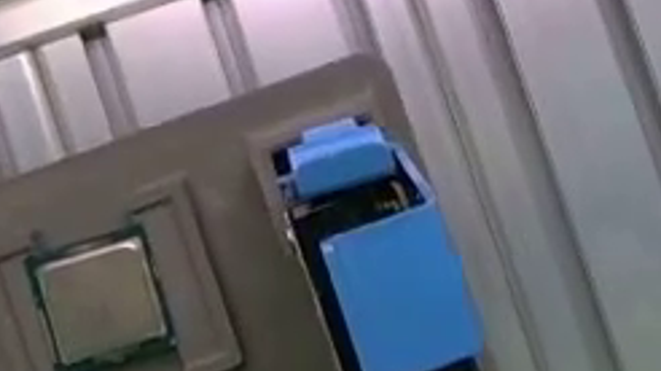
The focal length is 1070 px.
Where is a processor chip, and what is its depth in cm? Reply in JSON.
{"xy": [98, 289], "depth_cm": 30.9}
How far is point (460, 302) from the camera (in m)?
0.17
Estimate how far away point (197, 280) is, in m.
0.31
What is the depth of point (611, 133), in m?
0.34
